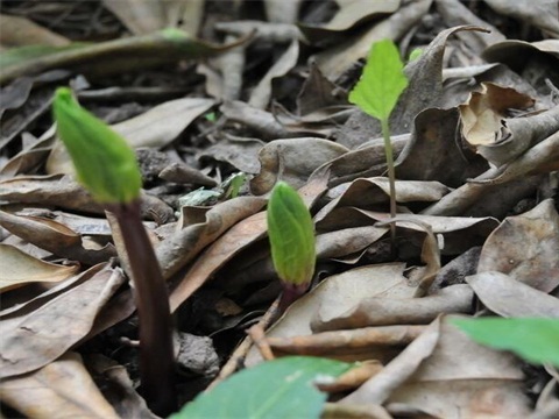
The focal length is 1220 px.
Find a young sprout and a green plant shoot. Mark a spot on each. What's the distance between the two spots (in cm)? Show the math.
Young sprout: pixel (382, 100), depth ≈ 46.0 cm
Green plant shoot: pixel (143, 264), depth ≈ 42.6 cm
Offset in the image plane ≈ 10.3 cm
Depth offset = 46.0 - 42.6 = 3.4 cm
Total distance = sqrt(offset in the image plane^2 + depth offset^2) = sqrt(10.3^2 + 3.4^2) = 10.8 cm
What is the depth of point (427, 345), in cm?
43.1
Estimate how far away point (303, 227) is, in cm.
44.9
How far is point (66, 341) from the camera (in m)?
0.46
